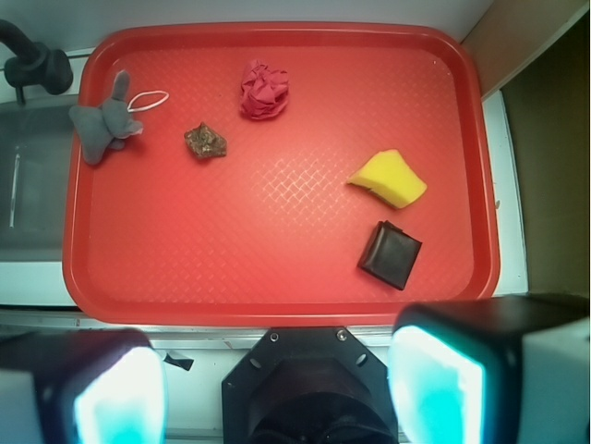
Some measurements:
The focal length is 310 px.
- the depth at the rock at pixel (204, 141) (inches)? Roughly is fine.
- About 11 in from the camera.
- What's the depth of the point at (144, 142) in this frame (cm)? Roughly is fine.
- The point at (144, 142) sits about 30 cm away.
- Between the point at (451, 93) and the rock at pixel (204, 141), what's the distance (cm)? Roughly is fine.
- It comes to 26 cm.
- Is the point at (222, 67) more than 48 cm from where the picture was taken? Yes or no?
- no
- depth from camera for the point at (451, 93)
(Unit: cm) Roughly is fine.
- Approximately 31 cm.
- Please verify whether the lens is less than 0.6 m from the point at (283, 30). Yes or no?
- yes
